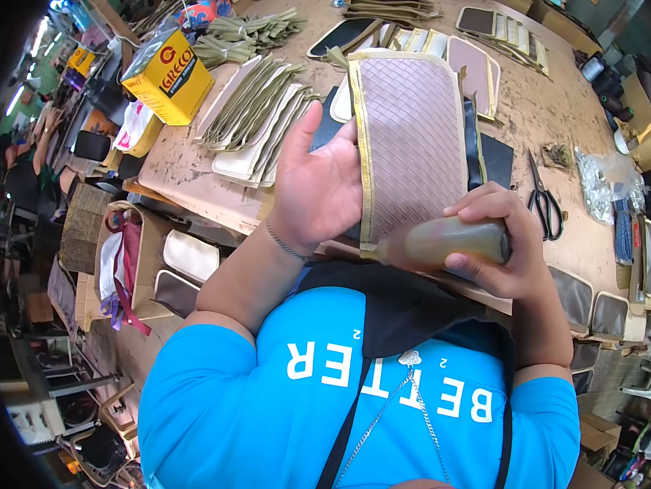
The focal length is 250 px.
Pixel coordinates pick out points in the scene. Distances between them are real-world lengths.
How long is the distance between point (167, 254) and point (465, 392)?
0.816 metres

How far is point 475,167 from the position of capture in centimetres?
38.1

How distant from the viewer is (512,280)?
16.7cm

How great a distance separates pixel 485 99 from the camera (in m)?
0.399

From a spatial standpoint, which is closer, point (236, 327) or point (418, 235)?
point (418, 235)

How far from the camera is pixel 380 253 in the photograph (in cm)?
24.5

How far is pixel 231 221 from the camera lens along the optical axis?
1.605ft

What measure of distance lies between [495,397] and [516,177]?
433 millimetres

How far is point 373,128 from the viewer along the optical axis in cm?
22.6

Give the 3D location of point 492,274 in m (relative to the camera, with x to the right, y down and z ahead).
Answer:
(0.136, 0.025, 0.171)

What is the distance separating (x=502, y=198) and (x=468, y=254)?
5.4 centimetres

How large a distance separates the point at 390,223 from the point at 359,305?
3.65 inches

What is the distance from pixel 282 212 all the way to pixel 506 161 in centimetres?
44.5

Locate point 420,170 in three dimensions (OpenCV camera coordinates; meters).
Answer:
(0.095, -0.075, 0.233)

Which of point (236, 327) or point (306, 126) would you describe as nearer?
point (306, 126)

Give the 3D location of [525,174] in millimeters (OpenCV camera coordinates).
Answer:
(418, -149, 390)

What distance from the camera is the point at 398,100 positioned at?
222 mm

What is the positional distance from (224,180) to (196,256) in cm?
30.3

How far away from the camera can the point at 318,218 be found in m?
0.239

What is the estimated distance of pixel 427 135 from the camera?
227 millimetres
